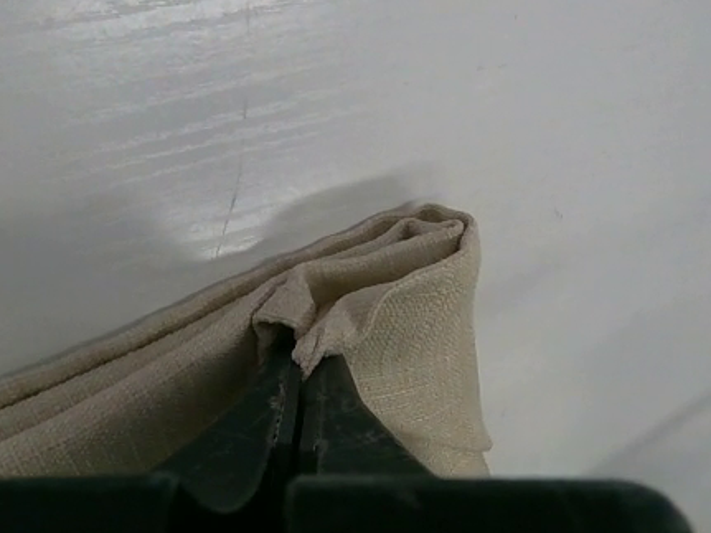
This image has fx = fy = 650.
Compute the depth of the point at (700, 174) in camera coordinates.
0.23 metres

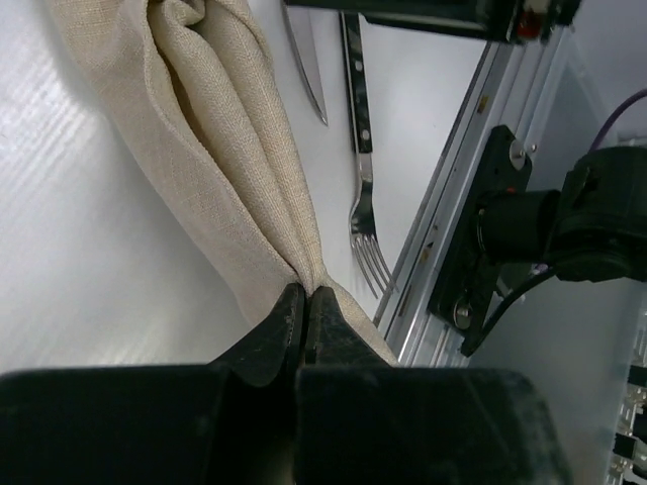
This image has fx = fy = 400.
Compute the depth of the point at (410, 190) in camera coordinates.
0.31 metres

